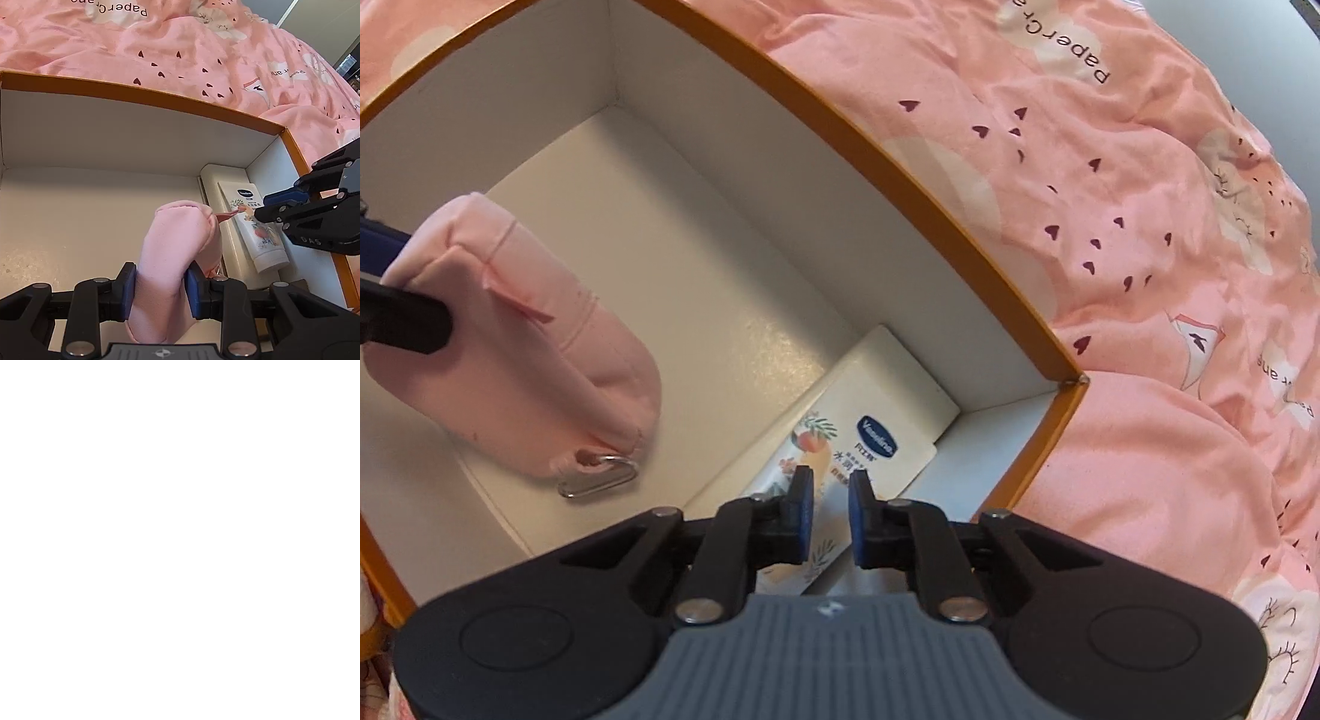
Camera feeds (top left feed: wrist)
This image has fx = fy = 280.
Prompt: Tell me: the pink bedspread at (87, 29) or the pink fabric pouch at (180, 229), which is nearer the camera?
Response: Looks like the pink fabric pouch.

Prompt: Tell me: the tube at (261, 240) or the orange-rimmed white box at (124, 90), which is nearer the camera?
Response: Looks like the orange-rimmed white box.

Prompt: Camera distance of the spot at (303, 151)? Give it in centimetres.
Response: Around 40.4cm.

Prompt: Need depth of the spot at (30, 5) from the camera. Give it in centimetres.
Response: I'd estimate 39.5cm.

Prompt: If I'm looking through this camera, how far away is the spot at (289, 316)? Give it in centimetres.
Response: Looks like 6.9cm.

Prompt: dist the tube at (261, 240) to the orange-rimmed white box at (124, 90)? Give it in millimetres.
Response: It comes to 197mm.

